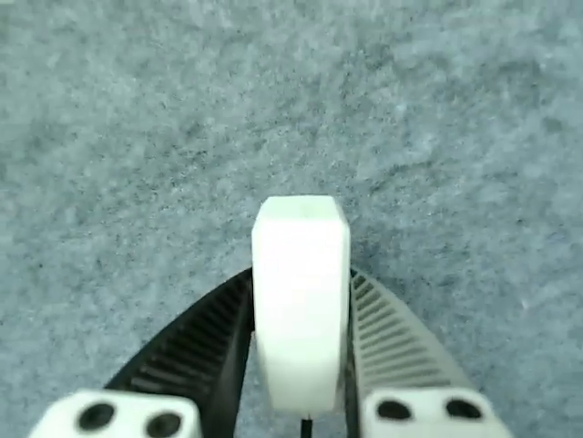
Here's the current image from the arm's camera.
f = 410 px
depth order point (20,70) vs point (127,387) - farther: Point (20,70).
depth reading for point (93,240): 151 mm.
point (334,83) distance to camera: 130 mm.
